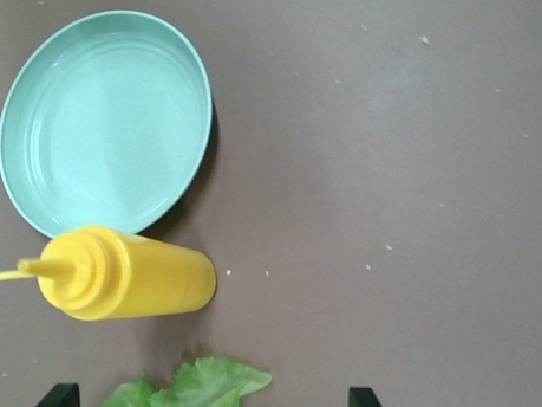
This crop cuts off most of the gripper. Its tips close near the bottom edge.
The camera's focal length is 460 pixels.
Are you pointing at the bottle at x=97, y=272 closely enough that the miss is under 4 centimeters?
no
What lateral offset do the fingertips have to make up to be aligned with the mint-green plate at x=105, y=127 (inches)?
4.3 to the left
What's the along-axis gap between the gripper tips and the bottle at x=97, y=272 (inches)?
2.1
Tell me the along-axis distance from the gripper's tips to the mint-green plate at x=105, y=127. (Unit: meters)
0.246
